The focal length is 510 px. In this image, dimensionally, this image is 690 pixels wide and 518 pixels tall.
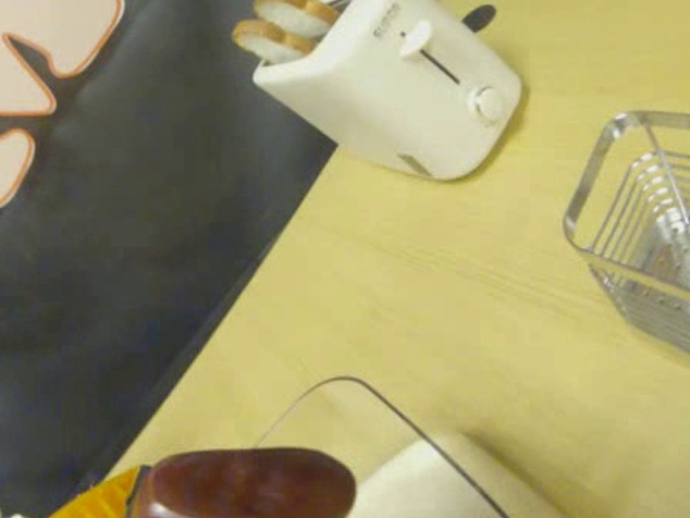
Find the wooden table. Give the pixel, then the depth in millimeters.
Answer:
(510, 322), 320 millimeters

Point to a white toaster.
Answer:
(395, 74)

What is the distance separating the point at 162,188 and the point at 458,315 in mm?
452

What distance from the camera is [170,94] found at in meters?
0.595

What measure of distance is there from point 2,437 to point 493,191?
80.5 centimetres

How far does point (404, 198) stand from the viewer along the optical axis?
0.490 metres

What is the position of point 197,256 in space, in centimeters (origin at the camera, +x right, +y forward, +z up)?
(-20.7, 67.7, 0.4)

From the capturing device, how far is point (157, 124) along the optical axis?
0.600m

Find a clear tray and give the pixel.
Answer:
(331, 421)

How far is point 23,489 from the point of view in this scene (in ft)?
2.102

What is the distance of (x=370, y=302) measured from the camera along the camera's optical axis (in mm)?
441

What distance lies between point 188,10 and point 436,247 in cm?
48.0

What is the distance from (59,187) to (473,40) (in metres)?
0.538

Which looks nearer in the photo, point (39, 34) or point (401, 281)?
point (401, 281)

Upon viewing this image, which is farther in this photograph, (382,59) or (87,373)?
(87,373)

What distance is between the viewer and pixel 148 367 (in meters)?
0.697

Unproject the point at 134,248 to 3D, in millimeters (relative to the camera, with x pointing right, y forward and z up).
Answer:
(-287, 636, 17)

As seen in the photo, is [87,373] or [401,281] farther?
[87,373]

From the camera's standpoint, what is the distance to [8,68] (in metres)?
0.487

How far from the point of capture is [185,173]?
2.084 ft

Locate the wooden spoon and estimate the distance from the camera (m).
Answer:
(239, 503), 0.064 m
